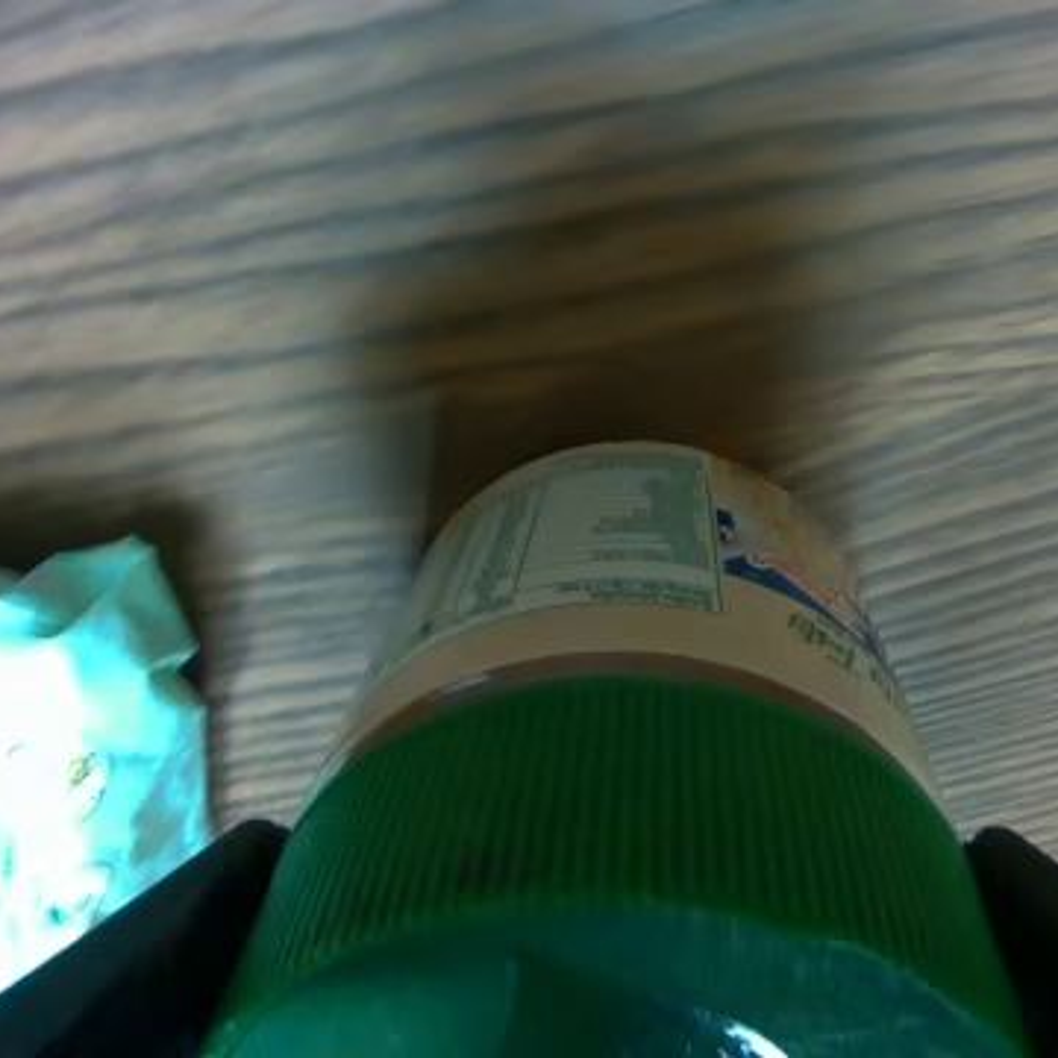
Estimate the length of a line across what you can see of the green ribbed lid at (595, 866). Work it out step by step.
Real size ≈ 5.5 cm
Edge pixels: (280, 866), (965, 866)
Size in the image = 965 - 280 = 685 px
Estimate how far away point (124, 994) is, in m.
0.063
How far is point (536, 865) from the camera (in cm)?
6.4
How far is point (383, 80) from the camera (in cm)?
11.5
